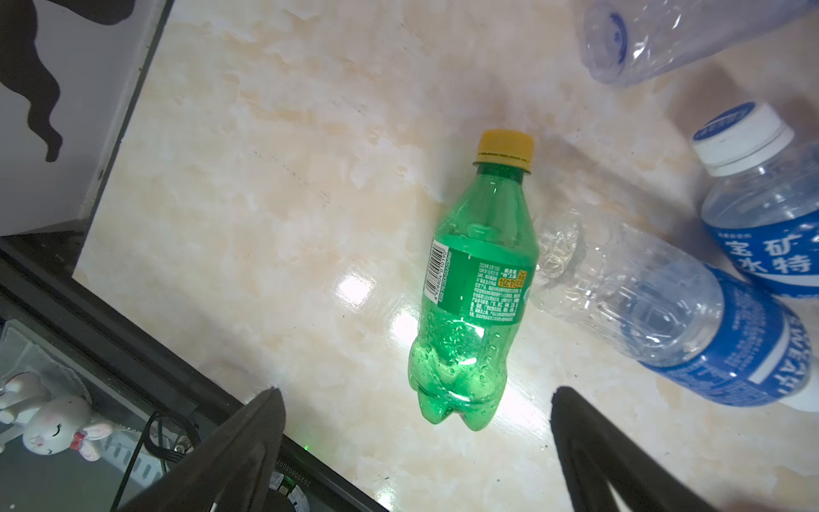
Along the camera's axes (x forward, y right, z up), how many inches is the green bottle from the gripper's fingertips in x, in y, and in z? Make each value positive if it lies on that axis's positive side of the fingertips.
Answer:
(2.1, 1.5, 2.0)
